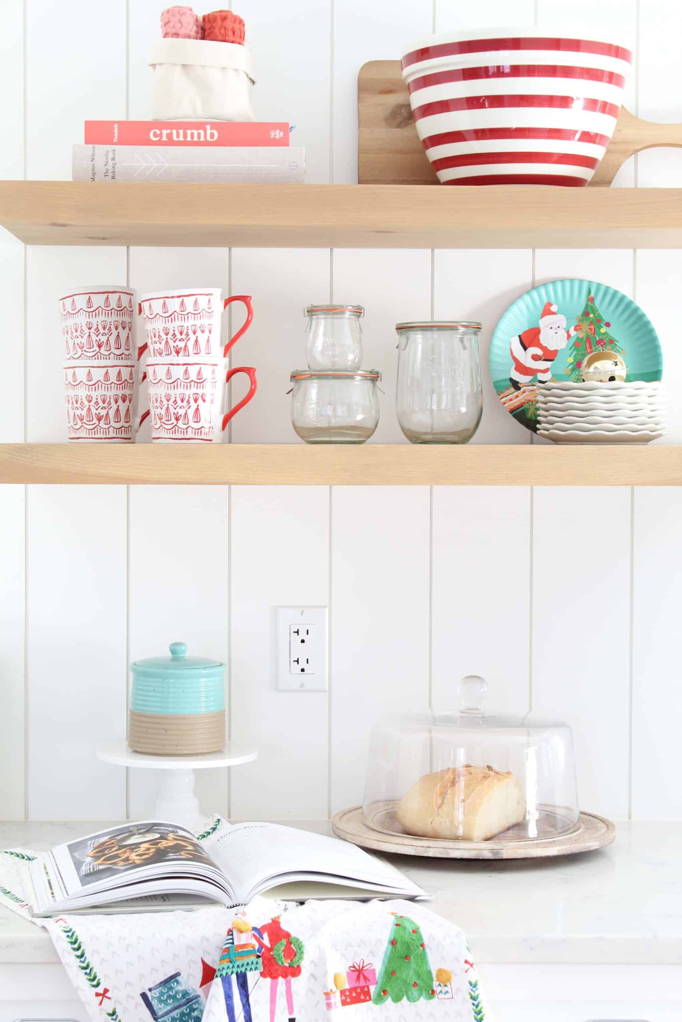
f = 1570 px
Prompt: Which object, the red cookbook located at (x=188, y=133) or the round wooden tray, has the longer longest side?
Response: round wooden tray

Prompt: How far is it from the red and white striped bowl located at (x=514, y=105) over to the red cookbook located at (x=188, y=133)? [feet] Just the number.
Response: 1.3

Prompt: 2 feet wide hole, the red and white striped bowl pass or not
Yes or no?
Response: yes

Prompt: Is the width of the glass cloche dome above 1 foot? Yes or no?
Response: no

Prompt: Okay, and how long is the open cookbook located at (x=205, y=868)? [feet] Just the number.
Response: 1.4

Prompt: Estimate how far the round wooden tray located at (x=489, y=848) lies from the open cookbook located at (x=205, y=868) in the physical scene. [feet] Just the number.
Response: 1.2

